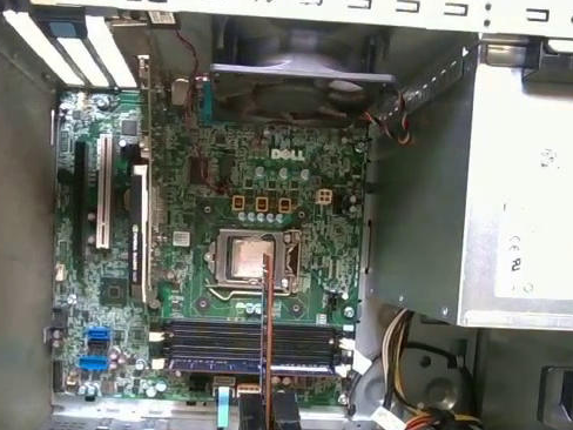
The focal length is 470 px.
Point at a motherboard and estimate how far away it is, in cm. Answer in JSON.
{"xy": [177, 200], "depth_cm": 36.9}
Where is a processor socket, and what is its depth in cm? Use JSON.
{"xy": [235, 255], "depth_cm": 36.8}
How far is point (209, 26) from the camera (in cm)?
23.1
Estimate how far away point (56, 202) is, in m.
0.367
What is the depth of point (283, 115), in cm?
30.2
